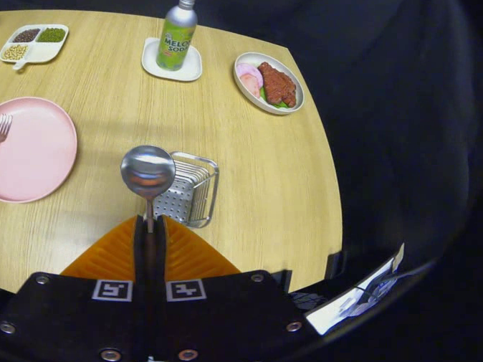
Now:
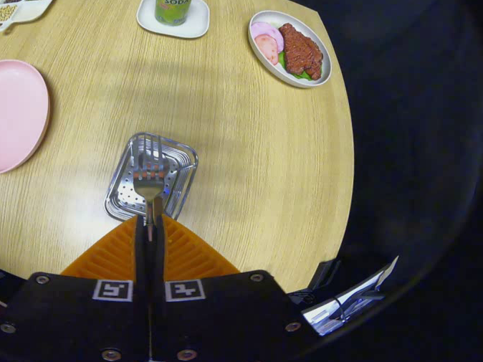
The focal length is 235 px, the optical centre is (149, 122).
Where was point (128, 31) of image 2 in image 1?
[136, 75]
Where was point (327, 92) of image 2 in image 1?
[303, 116]
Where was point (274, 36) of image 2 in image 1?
[255, 74]
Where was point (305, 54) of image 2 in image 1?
[281, 86]
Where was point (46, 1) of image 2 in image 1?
[56, 44]
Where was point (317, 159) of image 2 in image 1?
[304, 171]
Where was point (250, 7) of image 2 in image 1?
[232, 50]
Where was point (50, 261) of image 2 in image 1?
hidden
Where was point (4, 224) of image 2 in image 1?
[32, 252]
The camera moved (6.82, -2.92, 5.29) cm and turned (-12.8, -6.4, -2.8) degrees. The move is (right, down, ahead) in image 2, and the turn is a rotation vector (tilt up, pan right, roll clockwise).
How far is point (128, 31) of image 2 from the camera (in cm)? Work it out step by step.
Same point in image 1: (136, 75)
Lens distortion: too large to triangulate
Estimated depth: about 39.0 cm
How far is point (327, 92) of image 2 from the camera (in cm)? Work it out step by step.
Same point in image 1: (303, 116)
Lens distortion: too large to triangulate
Estimated depth: about 37.5 cm
